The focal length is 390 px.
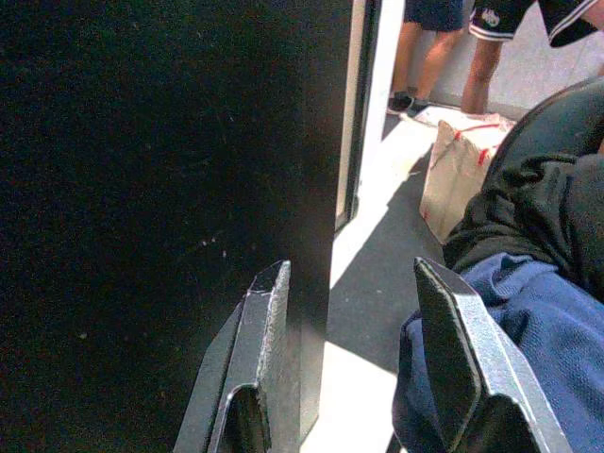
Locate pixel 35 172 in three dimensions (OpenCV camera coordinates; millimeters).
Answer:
(-101, -20, 142)

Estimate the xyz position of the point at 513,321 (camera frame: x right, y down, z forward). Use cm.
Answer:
(9.2, 4.3, 17.0)

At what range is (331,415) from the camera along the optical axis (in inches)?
29.61

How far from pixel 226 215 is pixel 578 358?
21.1cm

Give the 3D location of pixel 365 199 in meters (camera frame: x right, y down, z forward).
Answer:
(0.190, -0.082, 1.233)

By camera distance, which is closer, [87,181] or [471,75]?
[87,181]

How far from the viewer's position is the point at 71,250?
6.52 inches

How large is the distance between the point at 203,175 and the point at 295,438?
565 millimetres

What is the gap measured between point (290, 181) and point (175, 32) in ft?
0.582

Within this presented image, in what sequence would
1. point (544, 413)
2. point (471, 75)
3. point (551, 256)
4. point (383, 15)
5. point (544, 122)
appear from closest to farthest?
point (544, 413), point (551, 256), point (544, 122), point (383, 15), point (471, 75)

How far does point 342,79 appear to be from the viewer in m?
0.378

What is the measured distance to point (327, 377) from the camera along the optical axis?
0.802 meters

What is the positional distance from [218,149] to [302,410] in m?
0.548

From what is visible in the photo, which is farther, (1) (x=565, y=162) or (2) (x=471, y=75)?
(2) (x=471, y=75)

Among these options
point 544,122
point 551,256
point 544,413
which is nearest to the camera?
point 544,413

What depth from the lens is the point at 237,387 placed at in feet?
0.218

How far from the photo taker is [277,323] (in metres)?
0.088

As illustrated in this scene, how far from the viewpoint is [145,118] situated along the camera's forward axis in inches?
7.09

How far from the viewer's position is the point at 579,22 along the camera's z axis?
1007mm

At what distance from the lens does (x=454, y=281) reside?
91mm

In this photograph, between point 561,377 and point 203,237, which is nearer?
point 561,377

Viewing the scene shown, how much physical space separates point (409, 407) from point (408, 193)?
113.0 centimetres

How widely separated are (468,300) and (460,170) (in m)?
1.009
